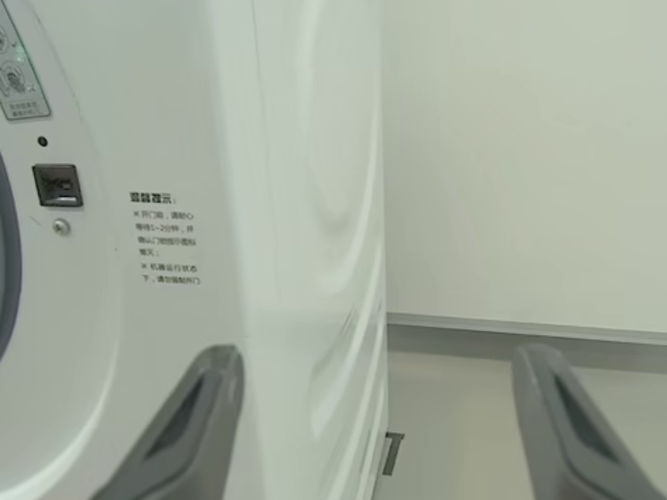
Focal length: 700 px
What is the Euclidean distance between the spot at pixel x=303, y=24 and the spot at pixel x=313, y=386, in cm?
Answer: ~22.0 centimeters.
please estimate depth for the spot at pixel x=7, y=373
Answer in cm.
Answer: ~38.6 centimeters.
Range to the spot at pixel x=571, y=93, in cm?
Answer: ~84.6 centimeters.
